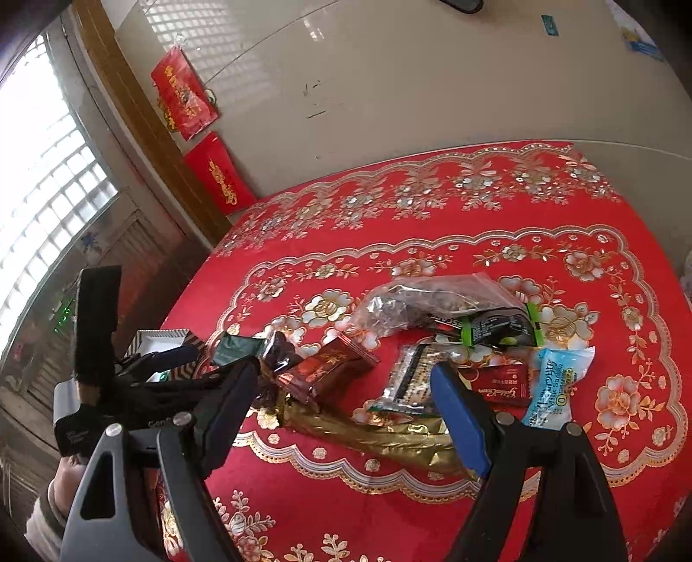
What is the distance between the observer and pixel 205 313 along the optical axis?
1.357 feet

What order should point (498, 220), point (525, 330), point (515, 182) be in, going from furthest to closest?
point (515, 182), point (498, 220), point (525, 330)

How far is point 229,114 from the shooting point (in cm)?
52.6

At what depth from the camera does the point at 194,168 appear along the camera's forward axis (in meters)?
0.676

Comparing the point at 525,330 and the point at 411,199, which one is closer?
the point at 525,330

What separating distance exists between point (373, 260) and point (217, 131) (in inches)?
23.59

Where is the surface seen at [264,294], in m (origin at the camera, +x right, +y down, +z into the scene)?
(-0.113, 0.003, 0.375)

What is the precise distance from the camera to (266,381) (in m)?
0.233

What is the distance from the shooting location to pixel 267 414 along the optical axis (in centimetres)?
23.7

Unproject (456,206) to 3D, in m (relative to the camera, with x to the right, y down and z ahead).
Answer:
(0.158, -0.119, 0.333)

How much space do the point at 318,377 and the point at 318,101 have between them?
55.2 centimetres

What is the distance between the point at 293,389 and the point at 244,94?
64.9cm

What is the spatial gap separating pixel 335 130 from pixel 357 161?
0.090 m

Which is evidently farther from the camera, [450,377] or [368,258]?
[368,258]

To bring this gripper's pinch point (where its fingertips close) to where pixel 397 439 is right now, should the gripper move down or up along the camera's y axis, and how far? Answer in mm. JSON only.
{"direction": "down", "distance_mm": 56}

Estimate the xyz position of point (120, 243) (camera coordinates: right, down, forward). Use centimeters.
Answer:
(-61.1, -13.4, 53.3)

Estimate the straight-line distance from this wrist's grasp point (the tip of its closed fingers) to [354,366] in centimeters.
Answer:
10.1

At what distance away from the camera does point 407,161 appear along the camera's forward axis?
0.495 meters

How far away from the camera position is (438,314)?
194 millimetres

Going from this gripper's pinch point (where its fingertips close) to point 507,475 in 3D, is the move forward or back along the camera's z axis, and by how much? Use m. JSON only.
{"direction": "back", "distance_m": 0.082}

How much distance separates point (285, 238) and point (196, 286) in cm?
23.0

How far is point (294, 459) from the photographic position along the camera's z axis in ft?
0.642

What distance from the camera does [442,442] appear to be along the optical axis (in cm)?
13.5

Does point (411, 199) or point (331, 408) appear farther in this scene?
point (411, 199)

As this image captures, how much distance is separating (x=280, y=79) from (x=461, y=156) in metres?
0.423

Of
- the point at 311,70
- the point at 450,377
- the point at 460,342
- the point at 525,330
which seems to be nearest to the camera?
the point at 450,377

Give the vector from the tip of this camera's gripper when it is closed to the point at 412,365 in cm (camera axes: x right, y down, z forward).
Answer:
(5.1, 1.8, 6.1)
